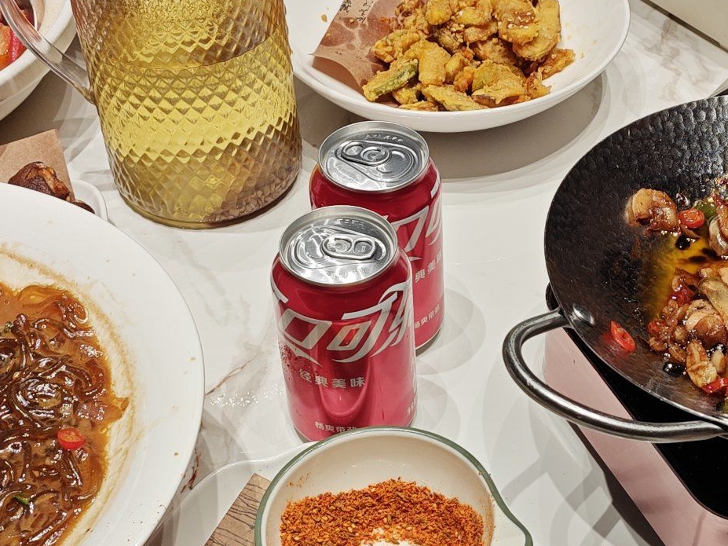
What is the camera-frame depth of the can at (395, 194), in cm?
74.3
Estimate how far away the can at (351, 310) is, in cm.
69.9
